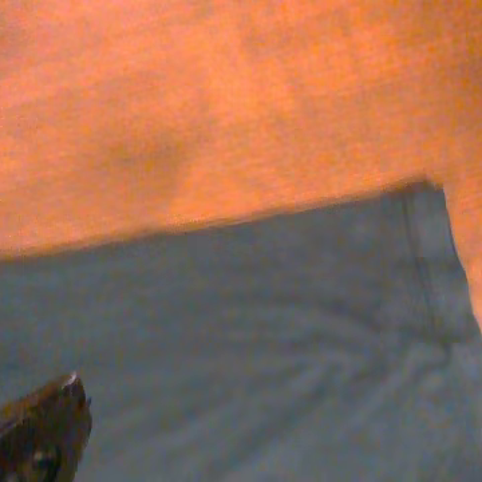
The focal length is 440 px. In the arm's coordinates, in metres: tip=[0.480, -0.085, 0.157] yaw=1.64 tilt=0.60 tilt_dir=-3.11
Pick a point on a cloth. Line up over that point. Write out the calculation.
Cloth: pixel (269, 340)
Going straight down, the gripper lands at: (284, 345)
Offset right in the picture: about -0.010 m
Offset up in the picture: about 0.003 m
Picture right, in the arm's axes = (cos(yaw), sin(yaw)) = (cos(1.64), sin(1.64)) = (-0.069, 0.998)
Picture up, in the arm's axes = (-sin(yaw), cos(yaw)) = (-0.998, -0.069)
Move = offset right * picture right + offset up * picture up = -0.010 * (-0.069, 0.998) + 0.003 * (-0.998, -0.069) = (-0.002, -0.010) m
Goal = tip + move = (0.480, -0.085) + (-0.002, -0.010) = (0.478, -0.095) m
Length of the move = sqrt((-0.002)^2 + (-0.010)^2) = 0.010 m
Lined up before moving (within 0.02 m)? 0.010 < 0.02, so yes
